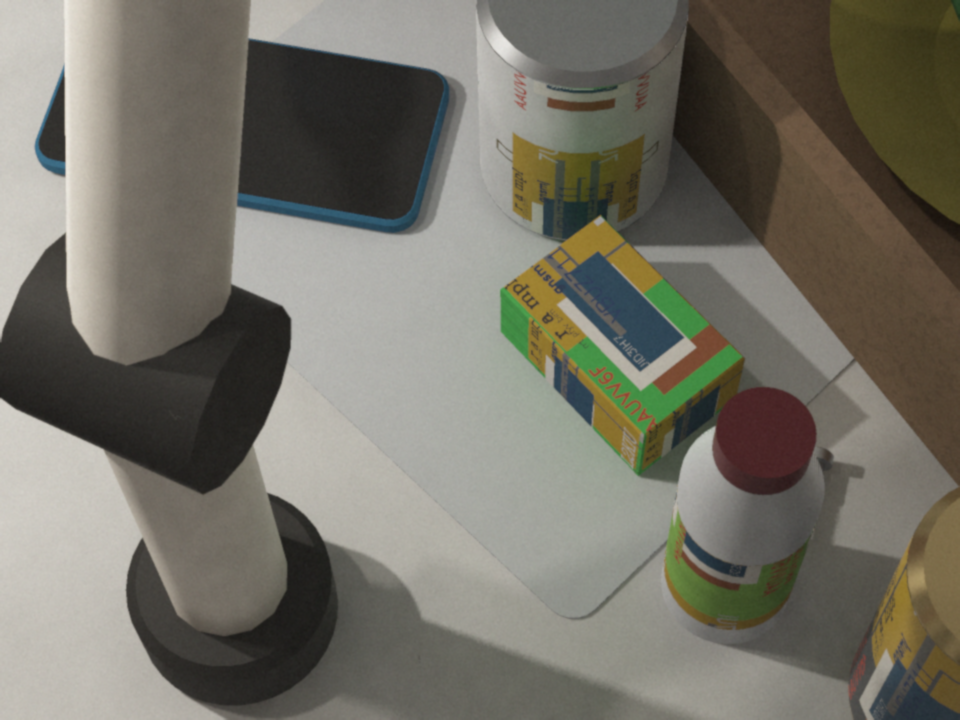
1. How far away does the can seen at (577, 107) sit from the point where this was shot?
679 millimetres
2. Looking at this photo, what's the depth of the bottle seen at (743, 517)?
602 millimetres
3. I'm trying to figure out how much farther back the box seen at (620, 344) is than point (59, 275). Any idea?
201 millimetres
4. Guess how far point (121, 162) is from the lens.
450 millimetres
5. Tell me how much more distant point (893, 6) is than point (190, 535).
215 millimetres
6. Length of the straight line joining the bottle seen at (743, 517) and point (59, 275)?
224 millimetres
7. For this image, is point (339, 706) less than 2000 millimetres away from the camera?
Yes
